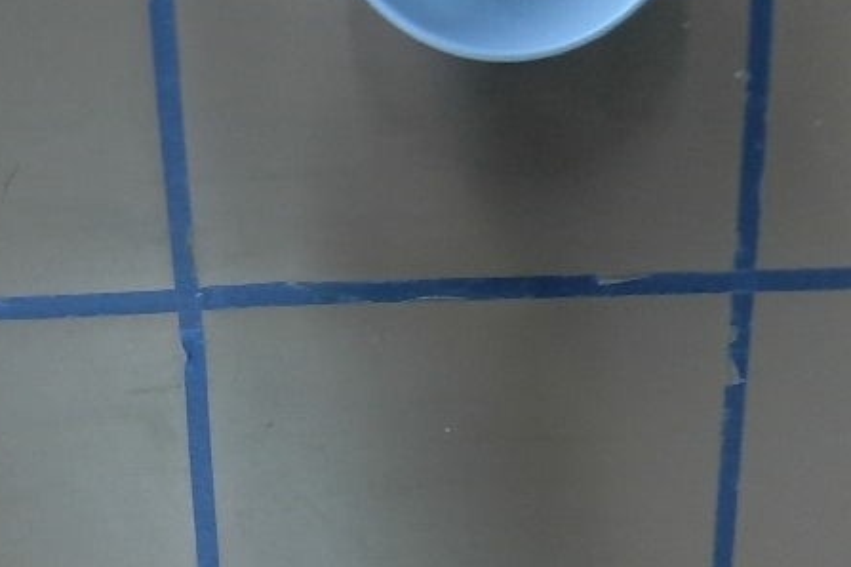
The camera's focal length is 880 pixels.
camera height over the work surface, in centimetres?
38.2 centimetres
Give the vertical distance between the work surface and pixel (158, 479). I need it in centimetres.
0.0 centimetres
